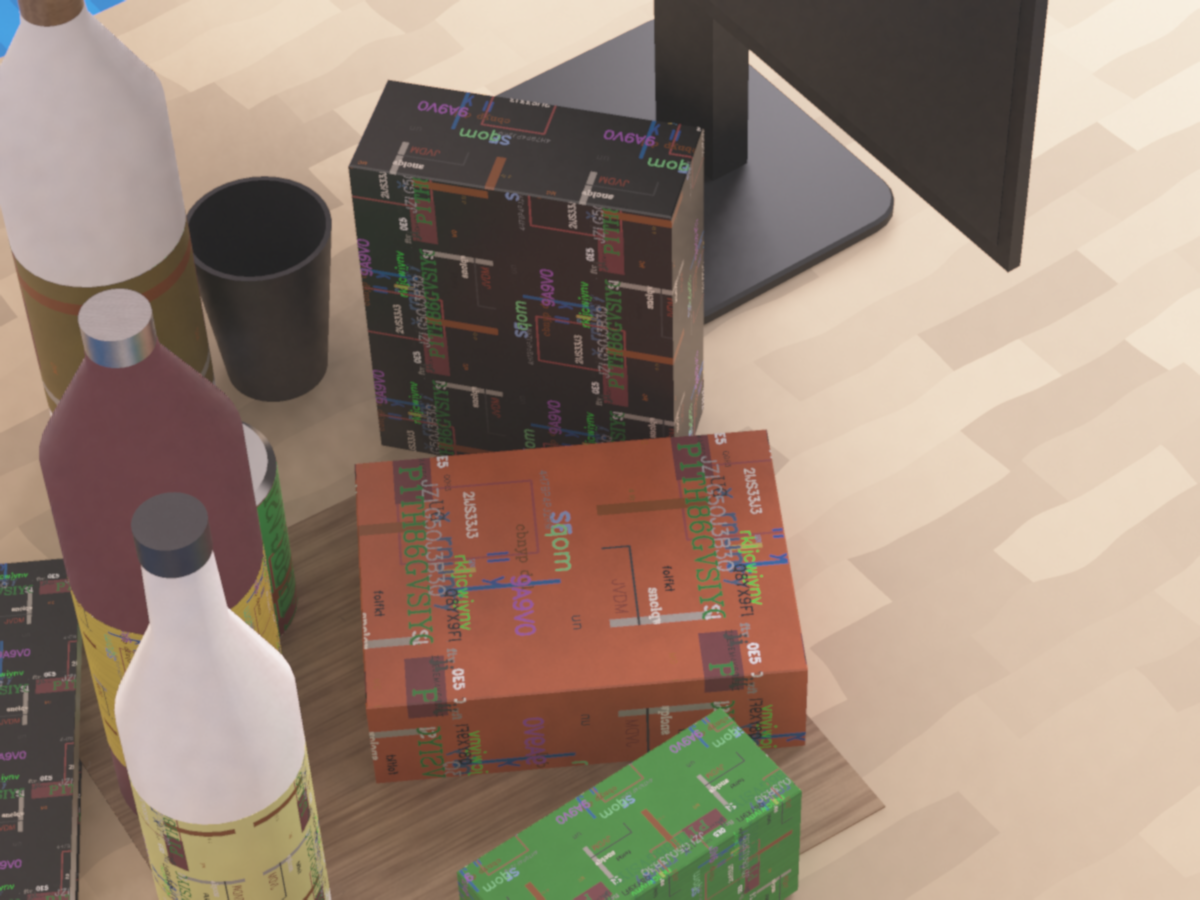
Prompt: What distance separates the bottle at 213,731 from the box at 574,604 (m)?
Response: 0.3 metres

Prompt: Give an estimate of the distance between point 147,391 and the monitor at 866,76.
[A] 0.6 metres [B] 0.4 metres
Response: B

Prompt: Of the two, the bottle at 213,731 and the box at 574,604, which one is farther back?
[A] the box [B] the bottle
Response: A

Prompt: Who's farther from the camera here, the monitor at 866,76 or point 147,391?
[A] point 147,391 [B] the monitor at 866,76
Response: B

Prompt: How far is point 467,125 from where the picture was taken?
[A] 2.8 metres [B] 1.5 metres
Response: B

